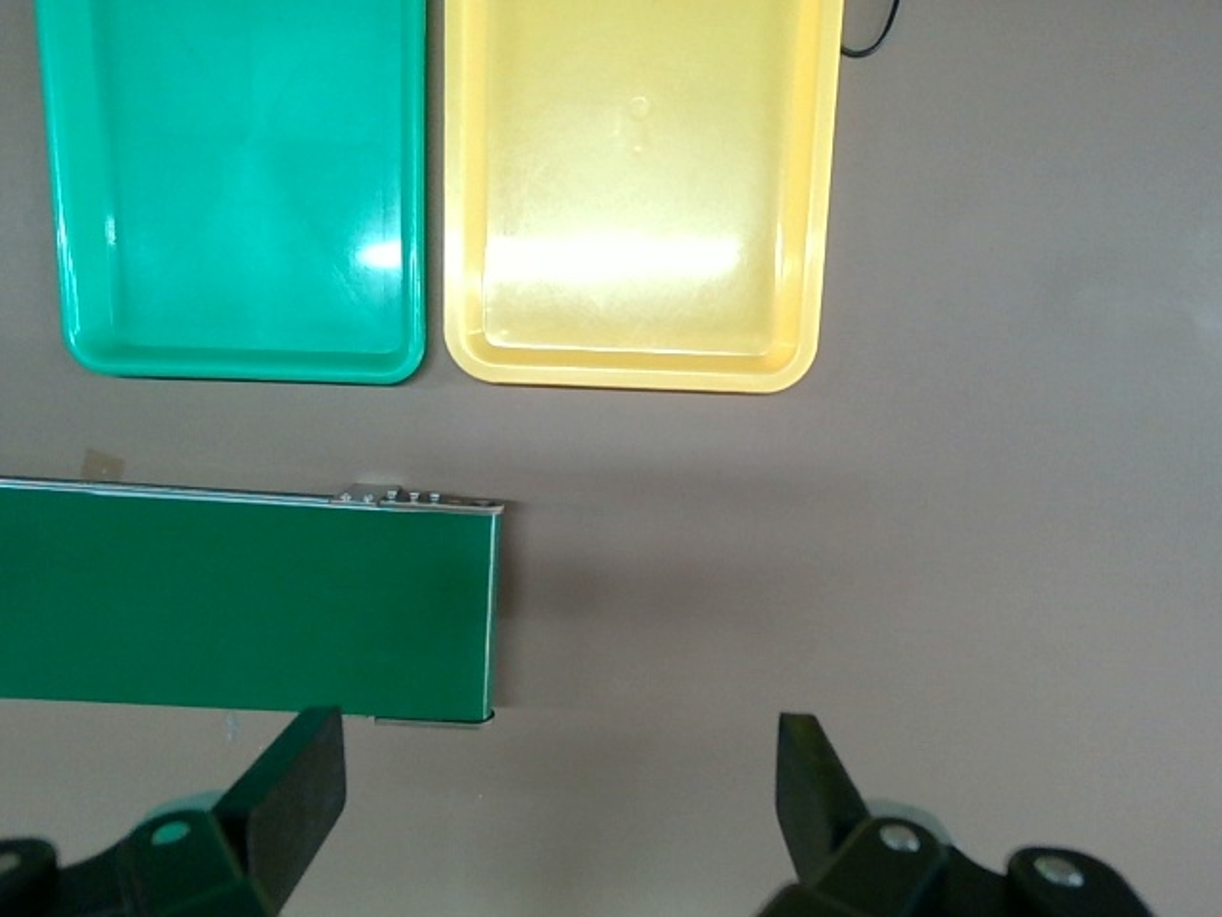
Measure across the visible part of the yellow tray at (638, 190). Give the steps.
Actual size ≈ 26.6 cm
Edges: (444, 191), (830, 198)
Size in the image = √((830 − 444)² + (198 − 191)²) = 386 px
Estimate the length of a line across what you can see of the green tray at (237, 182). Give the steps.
Actual size ≈ 25.2 cm
Edges: (52, 192), (424, 192)
Size in the image = 424 − 52 = 372 px
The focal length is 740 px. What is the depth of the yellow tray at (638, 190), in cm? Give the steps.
Distance = focal length × actual size / size in the image = 740 × 26.6 / 386 = 51.0 cm
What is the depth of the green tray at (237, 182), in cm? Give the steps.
Distance = focal length × actual size / size in the image = 740 × 25.2 / 372 = 50.1 cm
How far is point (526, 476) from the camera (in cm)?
56.0
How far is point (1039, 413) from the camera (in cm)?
56.2
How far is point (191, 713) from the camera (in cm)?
57.9
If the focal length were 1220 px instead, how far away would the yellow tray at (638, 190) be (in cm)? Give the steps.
Distance = focal length × actual size / size in the image = 1220 × 26.6 / 386 = 84.1 cm
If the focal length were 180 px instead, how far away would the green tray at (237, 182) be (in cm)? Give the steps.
Distance = focal length × actual size / size in the image = 180 × 25.2 / 372 = 12.2 cm
